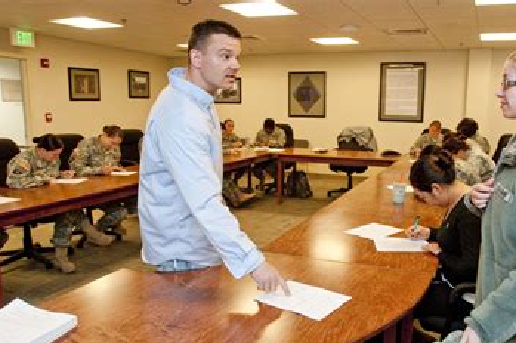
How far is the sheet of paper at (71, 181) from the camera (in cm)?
431.6
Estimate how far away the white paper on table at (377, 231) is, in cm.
260.4
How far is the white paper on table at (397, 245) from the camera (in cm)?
233.2
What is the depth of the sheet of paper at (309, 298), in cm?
151.2
